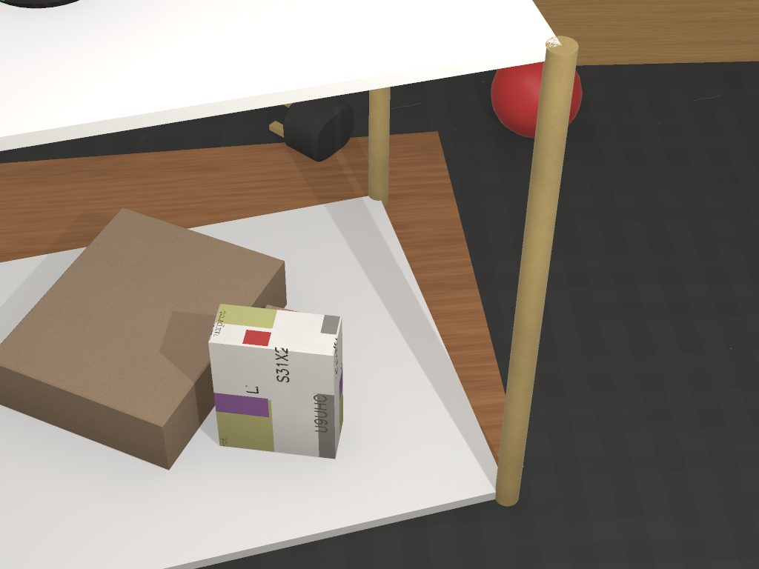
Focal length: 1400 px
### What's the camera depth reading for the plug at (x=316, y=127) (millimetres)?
From the lens, the plug at (x=316, y=127) is about 901 mm away.

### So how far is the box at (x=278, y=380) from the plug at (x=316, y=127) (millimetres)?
distance from the box at (x=278, y=380) to the plug at (x=316, y=127) is roughly 249 mm

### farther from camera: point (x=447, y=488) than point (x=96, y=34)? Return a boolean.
true

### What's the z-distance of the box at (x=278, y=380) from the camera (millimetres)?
The distance between the lens and the box at (x=278, y=380) is 702 mm.

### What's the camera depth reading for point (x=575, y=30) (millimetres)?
Point (x=575, y=30) lies at roughly 2665 mm from the camera.

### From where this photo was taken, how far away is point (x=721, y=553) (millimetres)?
By my estimate, point (x=721, y=553) is 709 mm from the camera.

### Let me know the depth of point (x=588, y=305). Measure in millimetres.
The camera's distance to point (x=588, y=305) comes out to 834 mm.

